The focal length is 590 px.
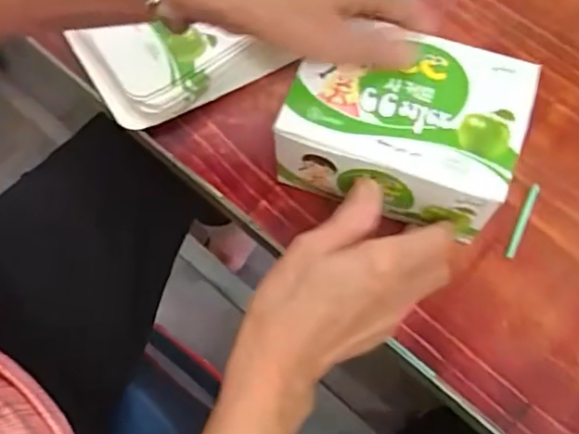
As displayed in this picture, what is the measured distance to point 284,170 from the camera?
0.402m

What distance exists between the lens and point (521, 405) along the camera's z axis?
0.369 metres

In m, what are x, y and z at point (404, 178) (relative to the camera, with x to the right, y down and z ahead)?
(0.069, -0.023, 0.357)

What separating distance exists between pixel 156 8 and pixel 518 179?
10.71 inches

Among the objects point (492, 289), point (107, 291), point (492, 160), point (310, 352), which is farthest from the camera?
point (107, 291)

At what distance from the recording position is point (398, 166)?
0.354m

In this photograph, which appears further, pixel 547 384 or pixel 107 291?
pixel 107 291

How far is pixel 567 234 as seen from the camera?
41.3 centimetres

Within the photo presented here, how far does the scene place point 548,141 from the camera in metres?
0.435

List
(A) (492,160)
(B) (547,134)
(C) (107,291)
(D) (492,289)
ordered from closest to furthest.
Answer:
(A) (492,160) < (D) (492,289) < (B) (547,134) < (C) (107,291)

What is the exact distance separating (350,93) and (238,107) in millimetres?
116

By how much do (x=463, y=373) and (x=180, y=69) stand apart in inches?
11.32

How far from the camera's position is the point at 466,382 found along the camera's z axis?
0.373m

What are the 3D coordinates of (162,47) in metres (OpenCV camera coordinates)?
(-0.094, -0.126, 0.441)

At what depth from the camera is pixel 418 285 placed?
334 millimetres

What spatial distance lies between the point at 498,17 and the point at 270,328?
13.30 inches

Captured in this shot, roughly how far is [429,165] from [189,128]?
190mm

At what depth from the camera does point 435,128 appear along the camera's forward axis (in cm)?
35.3

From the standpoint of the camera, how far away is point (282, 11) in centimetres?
32.0

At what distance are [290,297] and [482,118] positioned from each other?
0.522 ft

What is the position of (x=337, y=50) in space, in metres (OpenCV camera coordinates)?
(0.029, -0.100, 0.356)

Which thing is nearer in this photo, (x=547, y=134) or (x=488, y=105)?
(x=488, y=105)

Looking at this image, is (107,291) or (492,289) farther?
(107,291)
